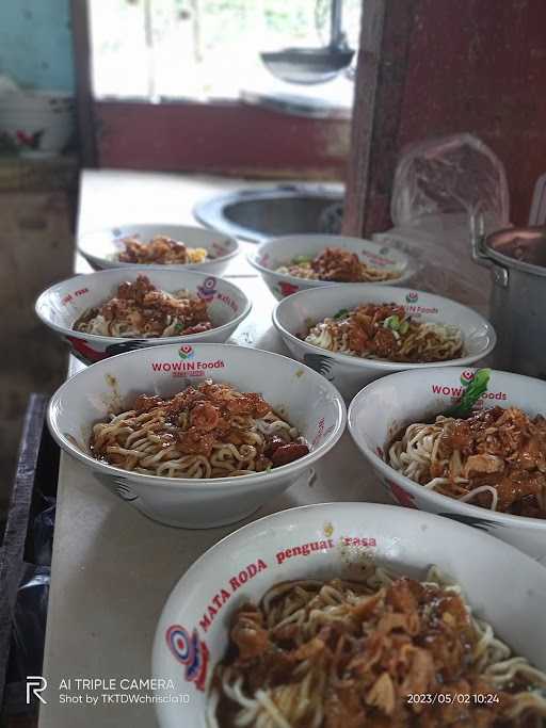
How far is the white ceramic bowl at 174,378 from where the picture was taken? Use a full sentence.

By my estimate, the white ceramic bowl at 174,378 is 0.664 meters from the camera.

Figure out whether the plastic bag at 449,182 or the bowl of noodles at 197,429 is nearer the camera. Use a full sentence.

Between the bowl of noodles at 197,429 and the plastic bag at 449,182, the one closer to the camera is the bowl of noodles.

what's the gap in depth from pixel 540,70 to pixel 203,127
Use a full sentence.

Pixel 203,127 is farther from the camera than pixel 540,70 by 0.495 meters.

